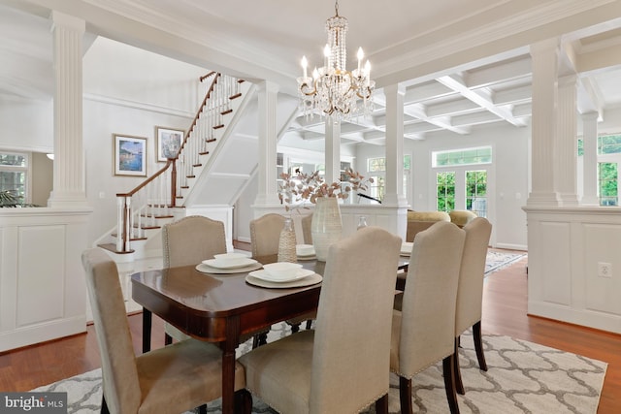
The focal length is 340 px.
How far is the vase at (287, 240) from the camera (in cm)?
195.9
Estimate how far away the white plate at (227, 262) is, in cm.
183.2
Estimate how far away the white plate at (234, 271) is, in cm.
179.5
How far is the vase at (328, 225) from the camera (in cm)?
204.1
